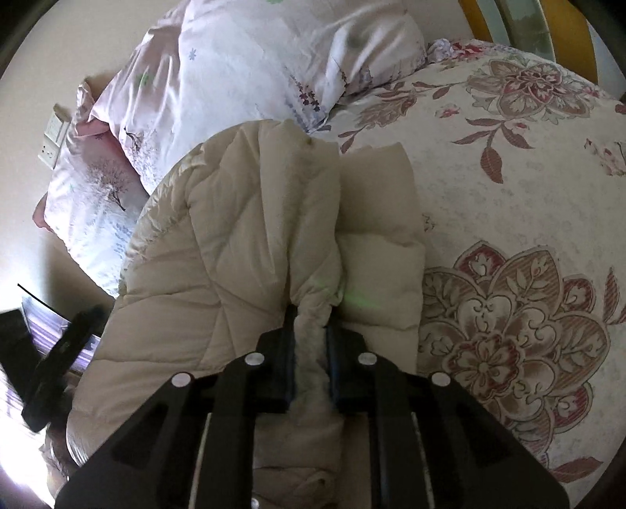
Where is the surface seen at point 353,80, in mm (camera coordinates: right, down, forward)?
(53, -230, 249)

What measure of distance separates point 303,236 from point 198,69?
0.30 metres

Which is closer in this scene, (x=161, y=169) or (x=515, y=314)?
(x=515, y=314)

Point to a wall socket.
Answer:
(53, 134)

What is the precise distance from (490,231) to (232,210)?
0.482ft

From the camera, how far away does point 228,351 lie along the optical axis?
0.398ft

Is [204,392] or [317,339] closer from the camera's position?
[204,392]

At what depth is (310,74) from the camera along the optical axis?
0.23 metres

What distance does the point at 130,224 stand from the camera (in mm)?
373

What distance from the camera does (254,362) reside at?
7.5 cm

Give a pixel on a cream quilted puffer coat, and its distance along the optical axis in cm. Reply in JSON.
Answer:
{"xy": [242, 219], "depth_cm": 12.3}

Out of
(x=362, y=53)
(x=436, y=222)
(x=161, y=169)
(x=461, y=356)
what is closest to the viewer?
(x=461, y=356)

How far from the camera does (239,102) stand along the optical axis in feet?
0.81

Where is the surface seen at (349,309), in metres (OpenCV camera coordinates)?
(0.016, 0.024, 0.106)

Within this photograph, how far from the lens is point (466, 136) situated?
0.497 ft

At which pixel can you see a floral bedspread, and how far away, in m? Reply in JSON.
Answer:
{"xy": [508, 204], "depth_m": 0.109}

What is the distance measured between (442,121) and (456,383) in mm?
216

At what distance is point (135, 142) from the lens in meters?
0.29

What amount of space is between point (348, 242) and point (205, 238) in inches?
3.15

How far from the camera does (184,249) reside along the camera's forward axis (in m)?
0.14
